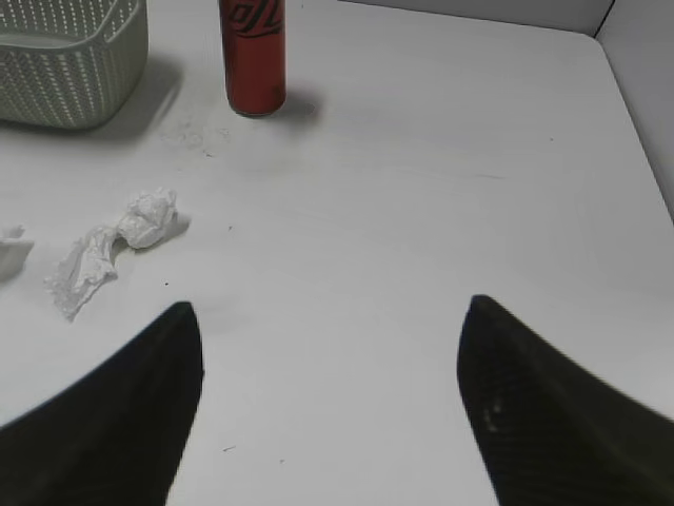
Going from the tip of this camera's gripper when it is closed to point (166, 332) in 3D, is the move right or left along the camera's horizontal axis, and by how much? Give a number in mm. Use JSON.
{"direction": "left", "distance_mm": 32}

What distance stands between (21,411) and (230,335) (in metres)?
0.12

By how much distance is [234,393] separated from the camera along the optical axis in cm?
31.0

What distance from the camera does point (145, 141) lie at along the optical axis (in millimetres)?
443

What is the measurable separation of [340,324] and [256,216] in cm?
11.2

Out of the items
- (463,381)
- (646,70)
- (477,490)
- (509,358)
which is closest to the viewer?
(509,358)

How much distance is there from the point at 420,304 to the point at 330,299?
0.208ft

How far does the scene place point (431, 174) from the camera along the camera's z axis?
17.49 inches

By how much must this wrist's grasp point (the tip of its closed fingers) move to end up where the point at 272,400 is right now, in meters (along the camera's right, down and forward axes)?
(-0.039, 0.074, 0.188)

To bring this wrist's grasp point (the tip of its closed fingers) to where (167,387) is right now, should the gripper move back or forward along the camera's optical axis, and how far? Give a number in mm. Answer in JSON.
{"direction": "back", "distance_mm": 24}

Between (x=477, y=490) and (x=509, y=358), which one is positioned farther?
(x=477, y=490)

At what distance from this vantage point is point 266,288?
359 millimetres

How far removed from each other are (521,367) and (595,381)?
0.037 feet

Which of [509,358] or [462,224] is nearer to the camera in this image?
[509,358]

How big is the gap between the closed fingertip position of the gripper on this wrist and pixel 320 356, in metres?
0.21

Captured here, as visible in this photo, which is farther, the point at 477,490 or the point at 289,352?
the point at 289,352

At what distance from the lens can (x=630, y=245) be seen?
1.341 feet

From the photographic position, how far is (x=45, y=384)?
306 mm

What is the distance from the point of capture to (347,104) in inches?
19.56

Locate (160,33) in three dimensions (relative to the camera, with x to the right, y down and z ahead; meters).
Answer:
(-0.188, -0.212, 0.549)

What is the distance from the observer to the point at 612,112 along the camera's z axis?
52.0 cm

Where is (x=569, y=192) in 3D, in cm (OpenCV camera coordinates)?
(19.6, -3.5, 44.3)

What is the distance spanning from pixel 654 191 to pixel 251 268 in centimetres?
35.1

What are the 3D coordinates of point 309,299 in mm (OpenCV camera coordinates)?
(-21, 45, 355)

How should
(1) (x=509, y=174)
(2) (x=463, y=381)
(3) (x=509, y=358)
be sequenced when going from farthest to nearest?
(1) (x=509, y=174)
(2) (x=463, y=381)
(3) (x=509, y=358)

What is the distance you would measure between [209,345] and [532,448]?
0.27 m

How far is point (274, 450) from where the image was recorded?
0.955 feet
